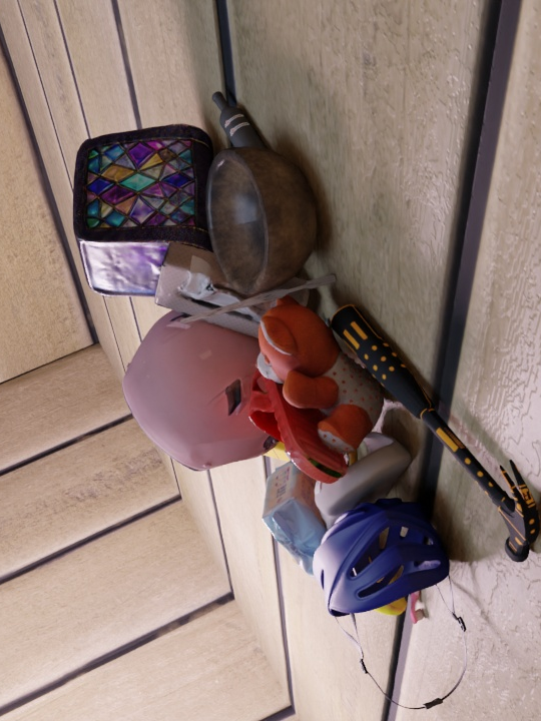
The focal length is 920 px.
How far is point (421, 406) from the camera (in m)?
0.876
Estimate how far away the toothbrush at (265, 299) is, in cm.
101.2
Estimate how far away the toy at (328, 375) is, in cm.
101.1
